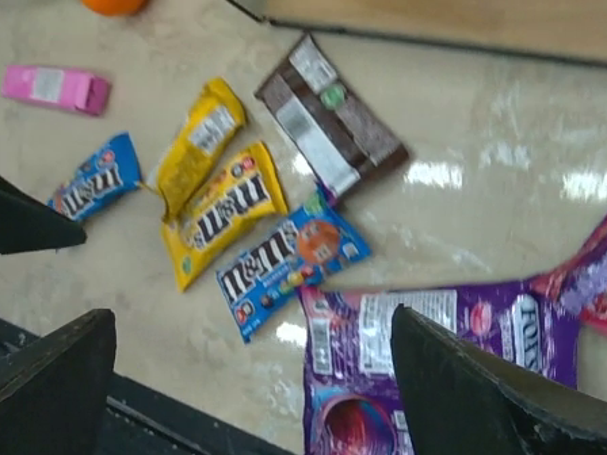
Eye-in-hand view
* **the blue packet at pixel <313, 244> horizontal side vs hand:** Right
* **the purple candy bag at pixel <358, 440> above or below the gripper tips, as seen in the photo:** Below
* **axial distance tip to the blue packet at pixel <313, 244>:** 0.157 meters
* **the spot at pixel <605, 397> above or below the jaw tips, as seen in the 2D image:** Below
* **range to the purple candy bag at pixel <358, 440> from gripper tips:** 0.232 meters
